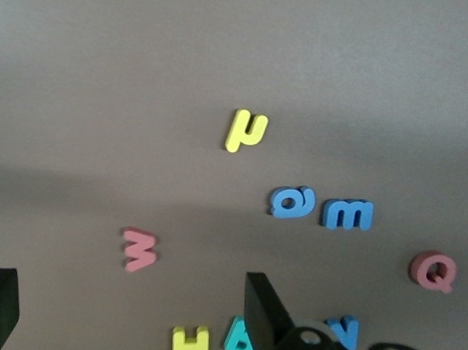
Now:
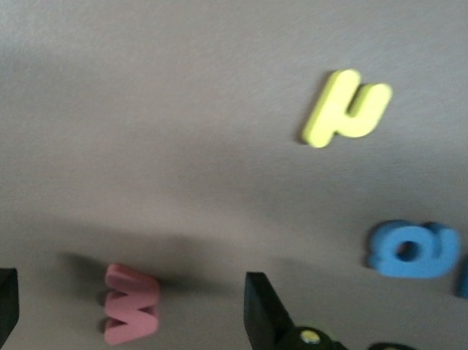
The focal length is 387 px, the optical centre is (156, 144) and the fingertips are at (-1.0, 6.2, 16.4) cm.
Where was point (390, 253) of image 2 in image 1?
[279, 205]
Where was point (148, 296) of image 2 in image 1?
[149, 242]
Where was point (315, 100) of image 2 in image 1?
[228, 126]
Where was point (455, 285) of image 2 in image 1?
[317, 219]
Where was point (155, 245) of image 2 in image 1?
[148, 210]
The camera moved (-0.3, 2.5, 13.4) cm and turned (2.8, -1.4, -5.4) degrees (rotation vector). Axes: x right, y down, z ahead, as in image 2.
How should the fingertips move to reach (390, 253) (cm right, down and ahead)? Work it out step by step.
Match in image 1: (279, 205)
Lens distortion: small
With the camera's turn undone = (279, 205) rotated by (-2.8, 1.4, 5.4) degrees = (283, 237)
Shift in x = 283 - 390 = -107 px
Pixels from centre = 283 - 156 = 127 px
Depth = (focal length * move right - pixels from centre * move ahead) / shift = (387 * (-0.3) - 127 * 13.4) / (-107) = (-116.1 - 1701.8) / (-107) = -1817.9 / (-107) = 17.0 cm
Right of the camera = (x - centre x) * depth / focal length = (390 - 156) * 17.0 / 387 = 10.3 cm
Down from the camera = (y - centre y) * depth / focal length = (253 - 144) * 17.0 / 387 = 4.8 cm
From the fingertips = (right, down, depth) - fingertips = (10.3, 4.8, 17.0) - (-1.0, 6.2, 16.4) = (11.3, -1.4, 0.6) cm
Between the fingers? no
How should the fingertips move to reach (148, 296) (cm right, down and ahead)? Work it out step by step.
Match in image 1: (149, 242)
Lens distortion: small
With the camera's turn undone = (149, 242) rotated by (-2.8, 1.4, 5.4) degrees = (148, 262)
Shift in y = 262 - 296 = -34 px
Pixels from centre = 262 - 144 = 118 px
Depth = (focal length * move down - pixels from centre * move ahead) / shift = (387 * 2.5 - 118 * 13.4) / (-34) = (967.5 - 1581.2) / (-34) = -613.7 / (-34) = 18.1 cm
Right of the camera = (x - centre x) * depth / focal length = (148 - 156) * 18.1 / 387 = -0.4 cm
Down from the camera = (y - centre y) * depth / focal length = (296 - 144) * 18.1 / 387 = 7.1 cm
From the fingertips = (right, down, depth) - fingertips = (-0.4, 7.1, 18.1) - (-1.0, 6.2, 16.4) = (0.6, 0.9, 1.7) cm
Between the fingers? maybe
